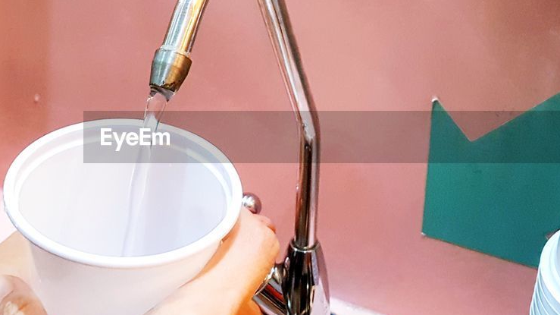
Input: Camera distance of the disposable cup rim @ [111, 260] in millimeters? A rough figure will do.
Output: around 318 mm
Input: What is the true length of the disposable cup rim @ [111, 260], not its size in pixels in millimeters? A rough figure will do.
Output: around 75 mm
